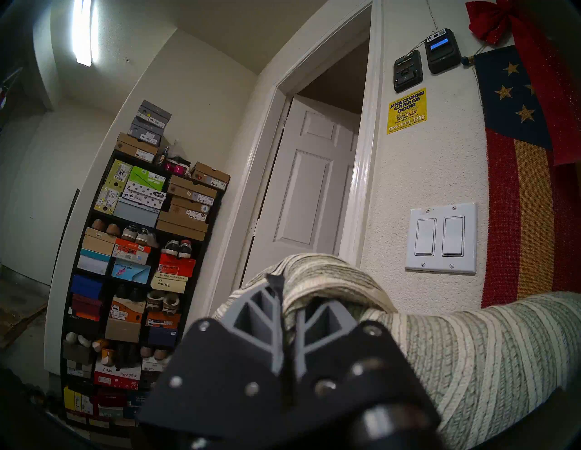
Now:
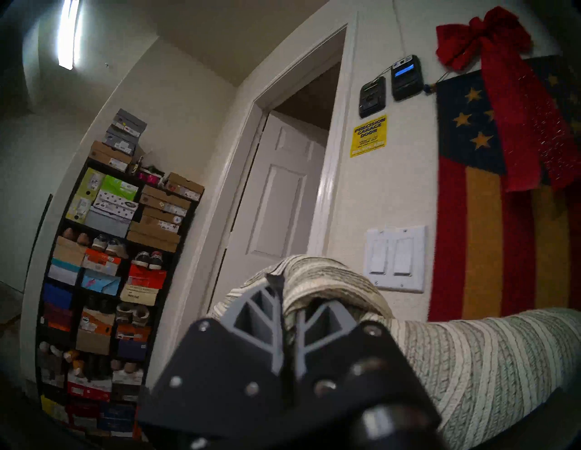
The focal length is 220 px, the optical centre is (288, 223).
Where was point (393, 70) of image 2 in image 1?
[427, 43]
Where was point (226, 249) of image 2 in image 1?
[253, 236]
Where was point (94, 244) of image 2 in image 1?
[124, 234]
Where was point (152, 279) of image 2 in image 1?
[182, 267]
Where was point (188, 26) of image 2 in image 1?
[206, 15]
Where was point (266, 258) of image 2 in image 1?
[293, 245]
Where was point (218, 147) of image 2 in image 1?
[242, 135]
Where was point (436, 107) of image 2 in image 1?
[477, 80]
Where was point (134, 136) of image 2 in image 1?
[160, 127]
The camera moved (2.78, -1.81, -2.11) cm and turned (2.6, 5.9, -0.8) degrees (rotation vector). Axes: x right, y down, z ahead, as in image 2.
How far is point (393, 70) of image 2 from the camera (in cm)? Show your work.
In image 1: (427, 43)
Lens distortion: too large to triangulate
Depth ≈ 52.9 cm
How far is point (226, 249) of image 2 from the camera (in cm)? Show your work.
In image 1: (253, 236)
Lens distortion: small
With the camera's turn undone = (253, 236) rotated by (-2.6, -5.9, 0.8) degrees = (229, 246)
Shift in x = 229 − 226 = 3 px, too small to triangulate
Depth ≈ 122.7 cm
